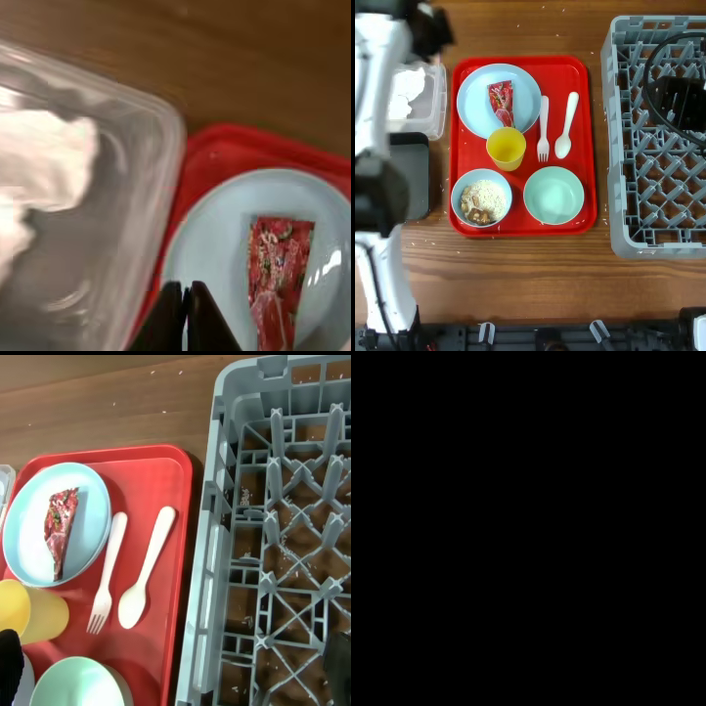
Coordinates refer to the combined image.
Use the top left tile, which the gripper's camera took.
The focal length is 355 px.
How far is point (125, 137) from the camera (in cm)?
27.2
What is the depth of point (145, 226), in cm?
27.7
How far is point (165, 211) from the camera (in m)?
0.277
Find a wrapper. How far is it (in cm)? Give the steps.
Location: (276, 272)
Edge pixels: (249, 288), (300, 297)
Span in the image = sqrt((300 - 249)^2 + (297 - 288)^2) = 52 px
Real span ≈ 4.6 cm
Depth = focal length * real span / span in the image = 355 * 4.6 / 52 = 31.4 cm
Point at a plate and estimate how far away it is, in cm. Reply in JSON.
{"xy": [213, 223], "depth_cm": 29.0}
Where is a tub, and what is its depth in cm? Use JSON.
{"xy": [150, 184], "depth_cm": 27.6}
